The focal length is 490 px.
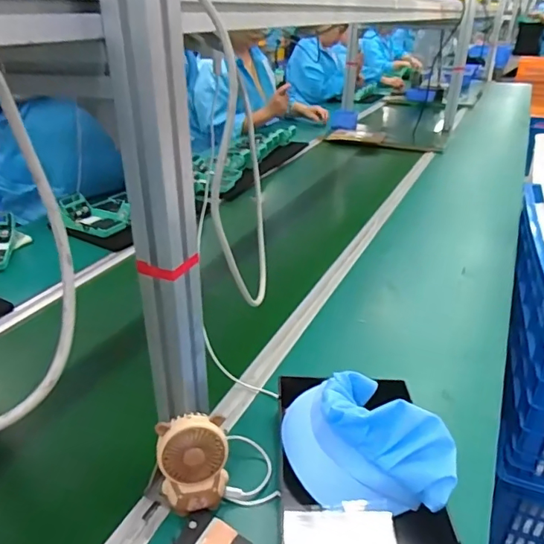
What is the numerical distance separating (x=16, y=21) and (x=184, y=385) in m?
0.349

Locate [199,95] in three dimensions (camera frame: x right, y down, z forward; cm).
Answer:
(-34.0, -81.5, 228.3)

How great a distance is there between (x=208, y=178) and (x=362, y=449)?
131.5 cm

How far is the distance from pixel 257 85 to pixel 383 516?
245.9 centimetres

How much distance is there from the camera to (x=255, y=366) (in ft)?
2.467

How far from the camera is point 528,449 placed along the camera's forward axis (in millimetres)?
1000

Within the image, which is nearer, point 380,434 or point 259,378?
point 380,434

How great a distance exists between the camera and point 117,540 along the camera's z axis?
1.587 feet

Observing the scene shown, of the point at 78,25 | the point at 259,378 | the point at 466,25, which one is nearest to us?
the point at 78,25

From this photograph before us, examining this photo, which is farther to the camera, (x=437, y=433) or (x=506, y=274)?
(x=506, y=274)

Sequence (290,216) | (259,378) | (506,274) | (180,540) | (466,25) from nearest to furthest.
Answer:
(180,540), (259,378), (506,274), (290,216), (466,25)

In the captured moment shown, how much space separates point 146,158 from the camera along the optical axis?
397 mm

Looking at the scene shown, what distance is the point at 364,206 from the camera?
246.2cm

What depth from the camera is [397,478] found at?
1.674 ft

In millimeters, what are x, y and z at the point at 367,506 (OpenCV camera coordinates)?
(100, 248, 510)

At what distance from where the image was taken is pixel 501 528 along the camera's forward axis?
3.601ft

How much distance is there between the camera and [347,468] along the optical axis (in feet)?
1.742

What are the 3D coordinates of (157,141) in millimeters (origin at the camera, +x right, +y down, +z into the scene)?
(-91, -103, 387)

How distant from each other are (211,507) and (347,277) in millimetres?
644

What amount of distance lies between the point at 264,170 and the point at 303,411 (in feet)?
4.626

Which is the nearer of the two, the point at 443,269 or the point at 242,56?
the point at 443,269

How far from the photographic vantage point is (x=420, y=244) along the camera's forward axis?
122.6 cm

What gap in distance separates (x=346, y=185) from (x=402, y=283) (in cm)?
144.3
